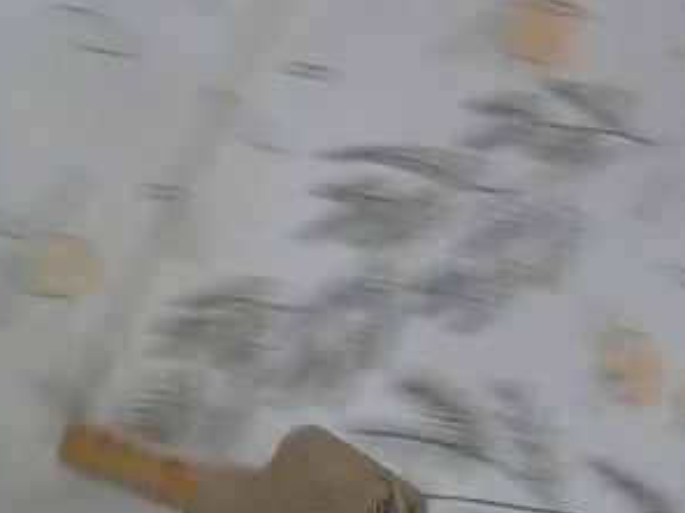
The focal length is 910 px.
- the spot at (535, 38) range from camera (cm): 15.9
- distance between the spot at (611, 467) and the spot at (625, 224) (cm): 4.4
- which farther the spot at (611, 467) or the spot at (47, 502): spot at (611, 467)
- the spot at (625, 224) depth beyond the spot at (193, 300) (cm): 2.9
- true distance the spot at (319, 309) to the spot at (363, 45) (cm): 4.3
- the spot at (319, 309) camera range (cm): 14.2
